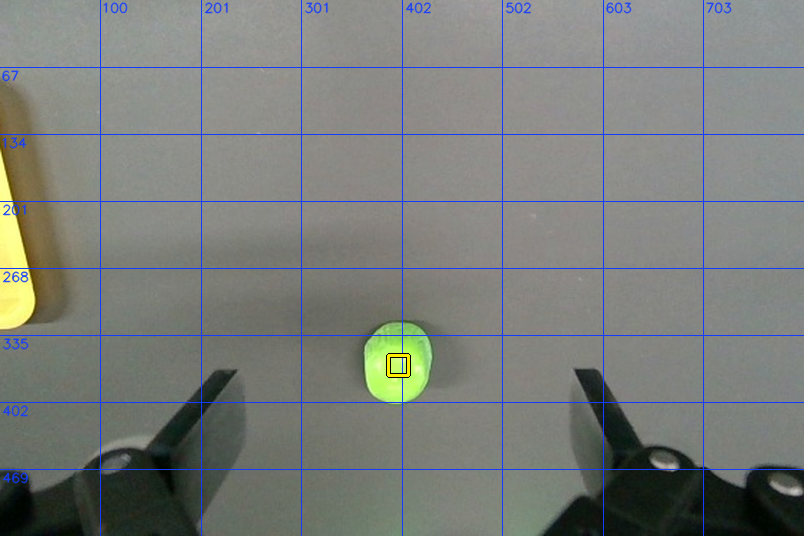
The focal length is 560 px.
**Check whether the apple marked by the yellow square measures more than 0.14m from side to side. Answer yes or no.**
no

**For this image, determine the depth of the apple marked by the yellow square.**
about 0.549m

